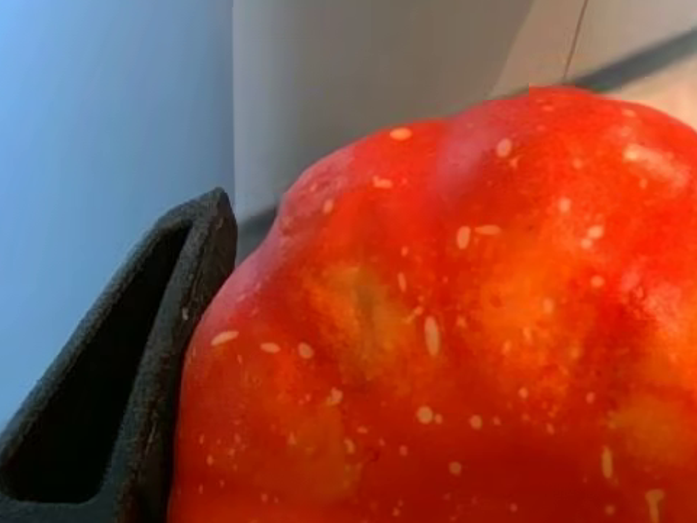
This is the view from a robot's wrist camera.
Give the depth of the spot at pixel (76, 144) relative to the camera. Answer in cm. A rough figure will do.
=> Maybe 84 cm.
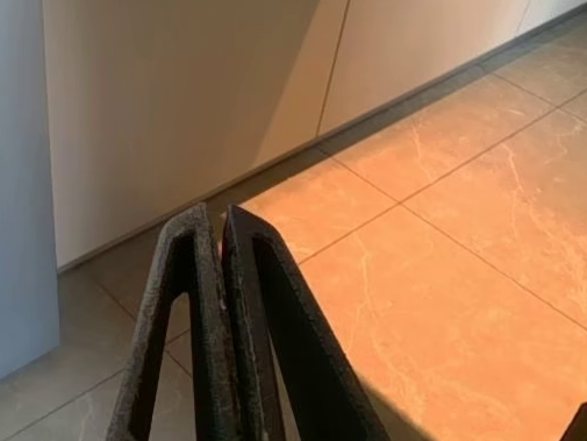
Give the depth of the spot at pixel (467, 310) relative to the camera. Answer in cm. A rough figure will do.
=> Maybe 134 cm.
